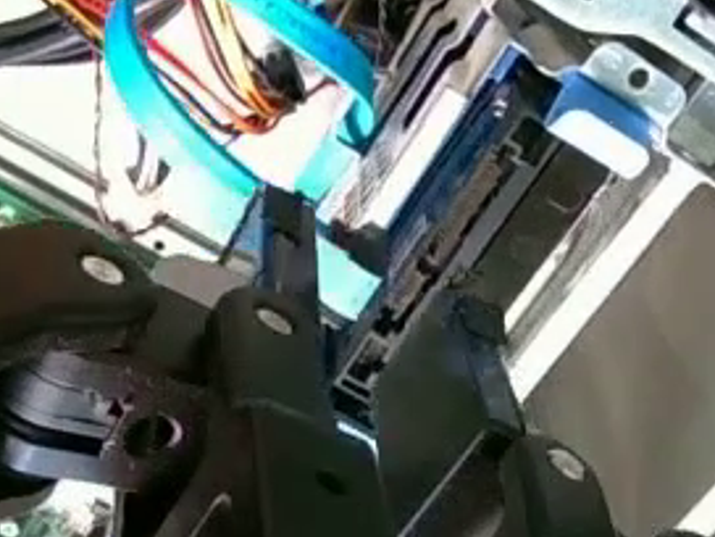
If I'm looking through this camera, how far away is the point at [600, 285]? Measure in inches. 7.4 in
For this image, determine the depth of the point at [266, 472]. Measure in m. 0.087 m
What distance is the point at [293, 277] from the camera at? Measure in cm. 13.3 cm
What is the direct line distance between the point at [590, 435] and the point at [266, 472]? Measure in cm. 22.0 cm
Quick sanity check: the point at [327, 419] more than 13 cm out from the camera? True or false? False
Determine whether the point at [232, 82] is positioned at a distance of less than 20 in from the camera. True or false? True
